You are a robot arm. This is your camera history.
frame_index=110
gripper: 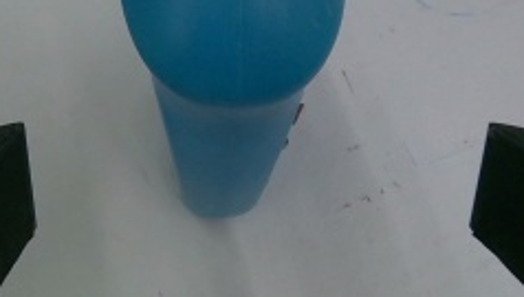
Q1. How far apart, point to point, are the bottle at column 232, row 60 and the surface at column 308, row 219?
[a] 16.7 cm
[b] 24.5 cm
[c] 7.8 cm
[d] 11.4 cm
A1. [a] 16.7 cm

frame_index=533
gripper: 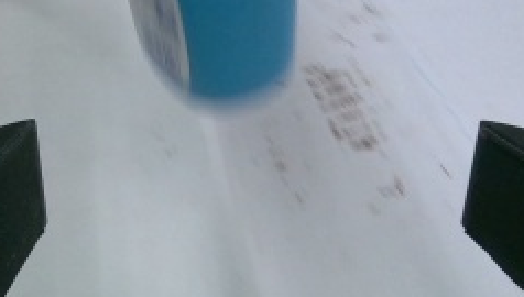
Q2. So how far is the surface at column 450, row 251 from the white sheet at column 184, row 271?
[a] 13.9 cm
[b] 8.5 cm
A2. [a] 13.9 cm

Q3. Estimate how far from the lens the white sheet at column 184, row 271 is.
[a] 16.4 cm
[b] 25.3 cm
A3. [b] 25.3 cm

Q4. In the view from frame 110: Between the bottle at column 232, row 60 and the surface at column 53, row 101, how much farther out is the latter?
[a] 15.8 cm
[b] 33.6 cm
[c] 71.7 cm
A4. [a] 15.8 cm

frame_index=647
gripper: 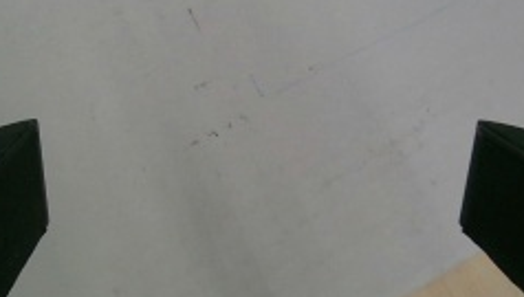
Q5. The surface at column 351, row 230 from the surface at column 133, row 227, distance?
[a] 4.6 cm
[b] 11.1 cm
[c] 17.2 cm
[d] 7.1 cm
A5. [b] 11.1 cm

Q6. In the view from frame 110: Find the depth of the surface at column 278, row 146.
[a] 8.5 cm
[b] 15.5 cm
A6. [b] 15.5 cm

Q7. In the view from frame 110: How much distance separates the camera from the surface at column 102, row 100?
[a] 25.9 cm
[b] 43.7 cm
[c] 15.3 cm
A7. [a] 25.9 cm

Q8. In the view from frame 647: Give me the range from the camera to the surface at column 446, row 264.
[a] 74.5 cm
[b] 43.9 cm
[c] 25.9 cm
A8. [c] 25.9 cm

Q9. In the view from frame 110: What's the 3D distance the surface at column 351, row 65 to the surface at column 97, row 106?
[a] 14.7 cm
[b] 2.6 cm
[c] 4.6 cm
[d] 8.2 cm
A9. [a] 14.7 cm

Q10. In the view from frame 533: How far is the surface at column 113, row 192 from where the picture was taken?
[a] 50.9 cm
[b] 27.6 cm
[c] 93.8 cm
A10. [b] 27.6 cm

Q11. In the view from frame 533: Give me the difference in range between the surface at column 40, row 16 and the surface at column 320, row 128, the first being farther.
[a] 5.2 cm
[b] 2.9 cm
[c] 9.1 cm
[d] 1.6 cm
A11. [a] 5.2 cm

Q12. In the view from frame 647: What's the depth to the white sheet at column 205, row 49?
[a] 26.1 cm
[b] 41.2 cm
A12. [a] 26.1 cm

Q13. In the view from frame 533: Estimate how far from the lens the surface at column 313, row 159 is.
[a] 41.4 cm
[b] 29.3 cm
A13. [b] 29.3 cm

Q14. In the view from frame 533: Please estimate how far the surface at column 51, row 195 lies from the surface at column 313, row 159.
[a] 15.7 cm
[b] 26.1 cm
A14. [a] 15.7 cm

